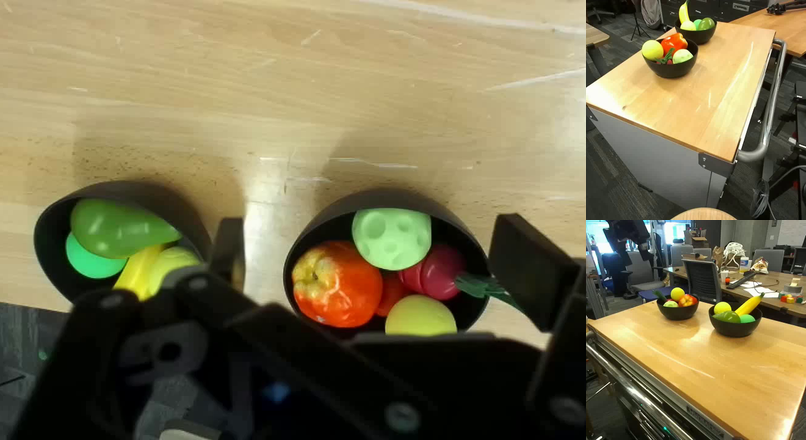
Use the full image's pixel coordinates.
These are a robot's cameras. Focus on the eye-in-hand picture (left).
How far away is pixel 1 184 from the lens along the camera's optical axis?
469 mm

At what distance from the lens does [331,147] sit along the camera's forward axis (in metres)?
0.381

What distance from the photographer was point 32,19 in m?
0.363

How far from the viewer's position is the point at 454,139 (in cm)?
35.7

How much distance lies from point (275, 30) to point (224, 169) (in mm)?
132

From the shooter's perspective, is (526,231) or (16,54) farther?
(16,54)

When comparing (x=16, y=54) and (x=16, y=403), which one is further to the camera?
(x=16, y=403)

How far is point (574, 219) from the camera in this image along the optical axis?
378mm

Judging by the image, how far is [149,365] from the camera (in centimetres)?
9.9

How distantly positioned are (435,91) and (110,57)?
0.261 m

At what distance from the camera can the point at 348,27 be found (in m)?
0.325

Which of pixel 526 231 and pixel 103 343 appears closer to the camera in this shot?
pixel 103 343

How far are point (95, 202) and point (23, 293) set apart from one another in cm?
26.8

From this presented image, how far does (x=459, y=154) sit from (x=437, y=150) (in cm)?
1.8

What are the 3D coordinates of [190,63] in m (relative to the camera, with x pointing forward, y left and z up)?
(0.361, 0.082, 0.125)

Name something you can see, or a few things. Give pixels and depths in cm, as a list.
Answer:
- pale green dimpled ball (391, 238): 35.4 cm
- yellow-green round fruit (422, 315): 37.0 cm
- big red fruit (338, 283): 36.2 cm

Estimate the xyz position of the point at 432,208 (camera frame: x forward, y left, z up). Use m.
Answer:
(0.352, -0.111, 0.009)

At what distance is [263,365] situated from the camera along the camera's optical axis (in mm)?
85
